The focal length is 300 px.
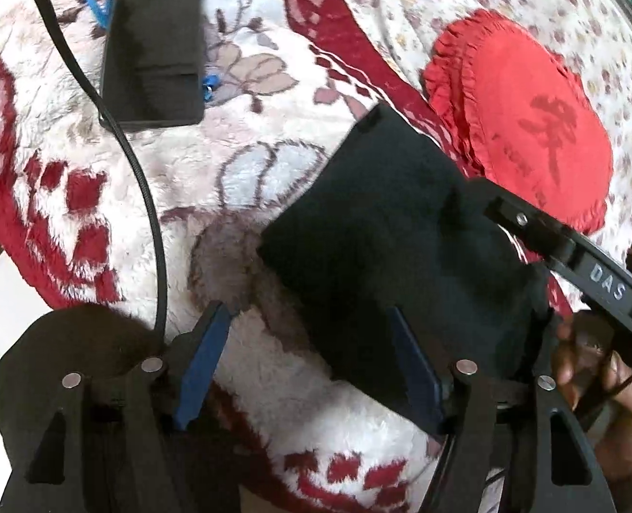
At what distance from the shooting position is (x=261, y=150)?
181 millimetres

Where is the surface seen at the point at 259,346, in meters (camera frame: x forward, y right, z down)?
(0.147, -0.029, 0.047)

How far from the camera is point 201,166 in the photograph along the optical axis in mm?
162

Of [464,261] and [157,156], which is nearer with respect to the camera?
[157,156]

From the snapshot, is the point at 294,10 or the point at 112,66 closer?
the point at 112,66

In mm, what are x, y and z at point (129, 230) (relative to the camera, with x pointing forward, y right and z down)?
(138, -102, -13)

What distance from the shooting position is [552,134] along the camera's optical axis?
0.292 metres

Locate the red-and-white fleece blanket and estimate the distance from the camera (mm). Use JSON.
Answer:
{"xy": [264, 173], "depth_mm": 175}

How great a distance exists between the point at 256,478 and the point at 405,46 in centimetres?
56.5

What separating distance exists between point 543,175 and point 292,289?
0.394 m

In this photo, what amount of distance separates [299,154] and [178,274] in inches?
4.39

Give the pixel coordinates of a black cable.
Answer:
[139,173]

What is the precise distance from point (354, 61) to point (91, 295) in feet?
1.230

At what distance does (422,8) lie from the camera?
0.342m

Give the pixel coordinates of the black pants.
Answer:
(388, 240)

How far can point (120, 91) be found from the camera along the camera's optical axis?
133 millimetres

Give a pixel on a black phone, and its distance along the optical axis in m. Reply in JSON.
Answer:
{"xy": [153, 49], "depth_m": 0.142}

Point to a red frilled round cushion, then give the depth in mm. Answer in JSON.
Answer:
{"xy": [528, 125], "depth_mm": 296}

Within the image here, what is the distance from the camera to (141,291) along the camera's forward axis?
13.7 centimetres

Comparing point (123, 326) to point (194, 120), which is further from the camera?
point (194, 120)

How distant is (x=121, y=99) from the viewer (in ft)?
0.440

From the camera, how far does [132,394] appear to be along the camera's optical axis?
6.0 cm
